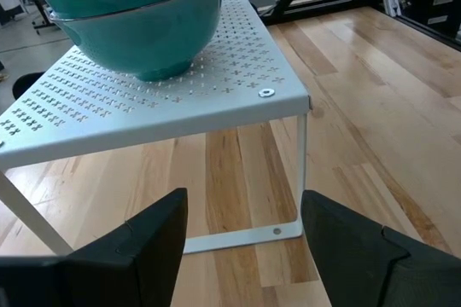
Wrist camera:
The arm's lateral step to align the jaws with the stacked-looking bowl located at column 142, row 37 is 2.2 in to the left.
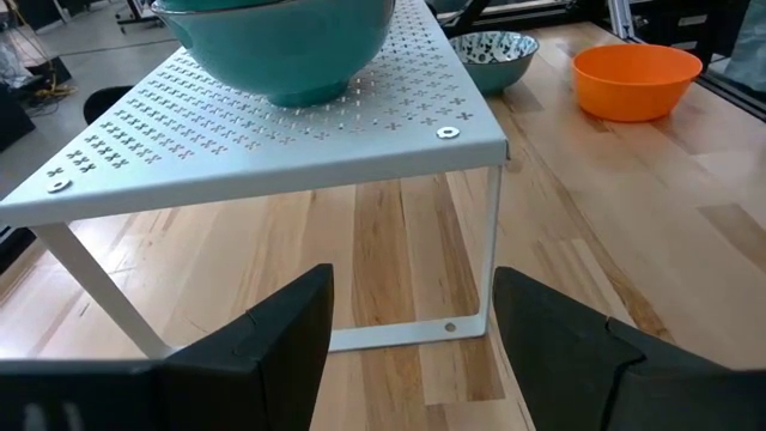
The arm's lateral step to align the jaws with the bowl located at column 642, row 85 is 9.2 in to the right.
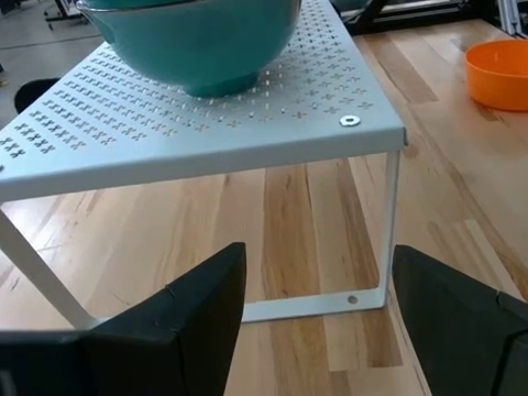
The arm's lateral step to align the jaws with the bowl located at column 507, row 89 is 8.7 in to the right.
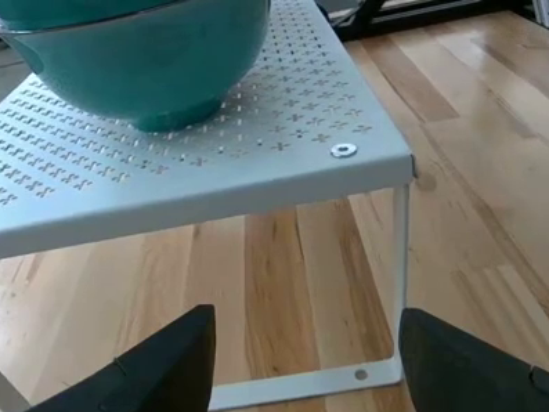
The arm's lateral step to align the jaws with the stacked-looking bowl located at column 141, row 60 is 2.2 in to the left.
